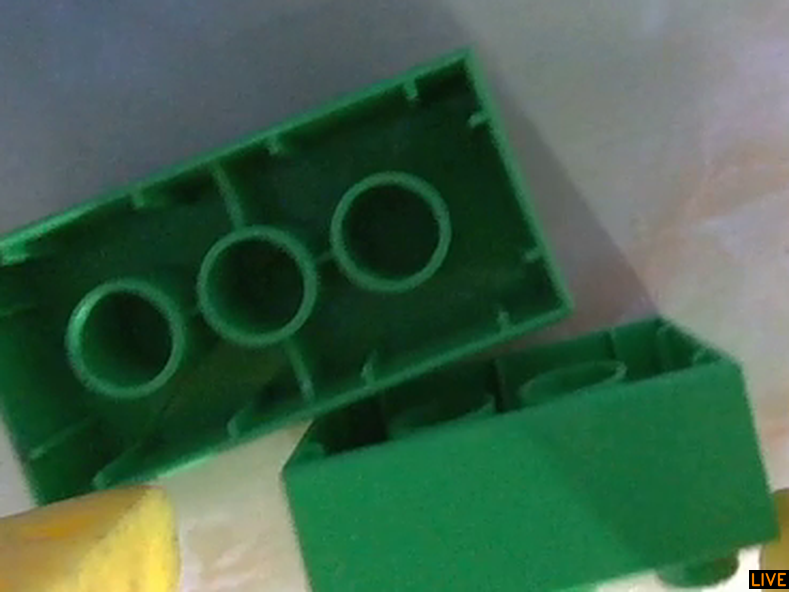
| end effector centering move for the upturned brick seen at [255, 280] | 0.027m to the left, then 0.014m up |
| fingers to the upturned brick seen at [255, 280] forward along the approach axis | 0.018m |
